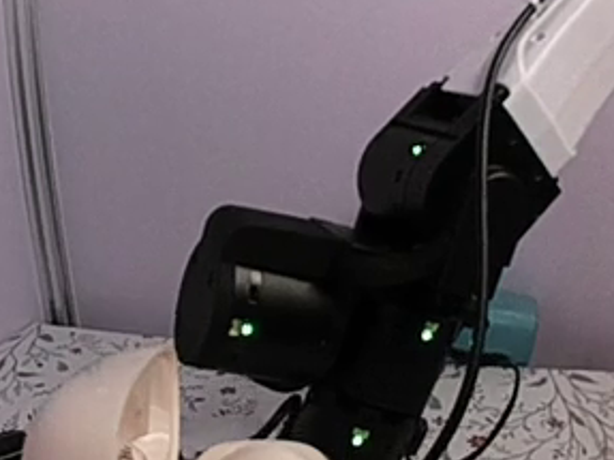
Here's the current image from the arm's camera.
Query: In terms of depth, which comes first from the camera: the spot at pixel (294,274) or the spot at pixel (116,116)? Use a full sentence.
Result: Comparing the spot at pixel (294,274) and the spot at pixel (116,116), the smaller distance from the camera belongs to the spot at pixel (294,274).
Query: Out of the spot at pixel (550,75) and the spot at pixel (11,354), which is closer in? Use a full sentence.
Result: For the spot at pixel (550,75) versus the spot at pixel (11,354), closer to the camera is the spot at pixel (550,75).
Query: closer one? the spot at pixel (490,189) / the spot at pixel (133,309)
Use a full sentence.
Result: Of the spot at pixel (490,189) and the spot at pixel (133,309), the lower depth value goes to the spot at pixel (490,189).
